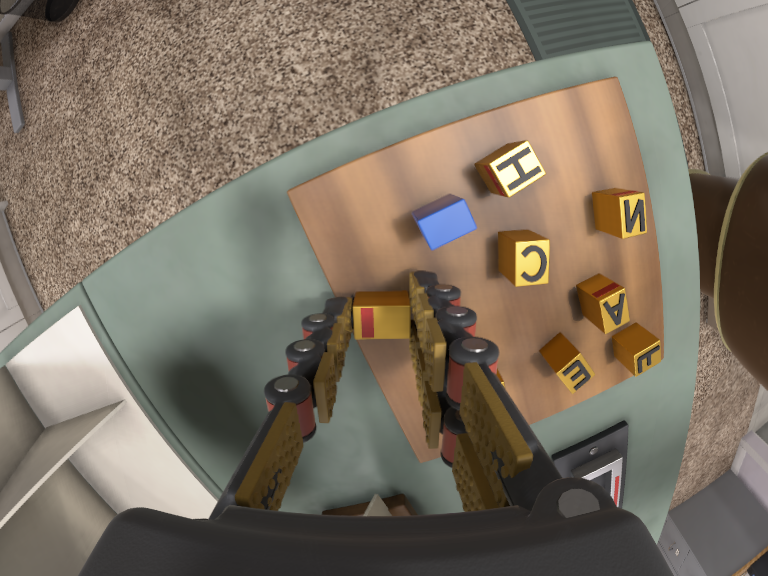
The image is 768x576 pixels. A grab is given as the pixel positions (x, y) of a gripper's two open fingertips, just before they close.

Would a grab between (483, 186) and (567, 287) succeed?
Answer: No

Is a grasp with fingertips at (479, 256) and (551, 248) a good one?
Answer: Yes

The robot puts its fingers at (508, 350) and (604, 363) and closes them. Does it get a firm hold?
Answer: Yes

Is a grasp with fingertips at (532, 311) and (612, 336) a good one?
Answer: No

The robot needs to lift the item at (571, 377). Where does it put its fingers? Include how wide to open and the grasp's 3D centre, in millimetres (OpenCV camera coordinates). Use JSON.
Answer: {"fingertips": [[535, 377], [586, 334]], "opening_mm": 41, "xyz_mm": [108, 41, 199]}

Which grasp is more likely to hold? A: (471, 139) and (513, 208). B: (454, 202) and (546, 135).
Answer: A

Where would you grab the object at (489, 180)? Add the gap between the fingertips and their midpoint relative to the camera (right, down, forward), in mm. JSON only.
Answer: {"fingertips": [[459, 122], [539, 211]], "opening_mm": 61, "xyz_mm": [58, -59, 165]}

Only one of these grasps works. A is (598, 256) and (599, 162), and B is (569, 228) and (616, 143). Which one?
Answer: A

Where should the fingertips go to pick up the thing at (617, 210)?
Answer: [[605, 247], [612, 170]]

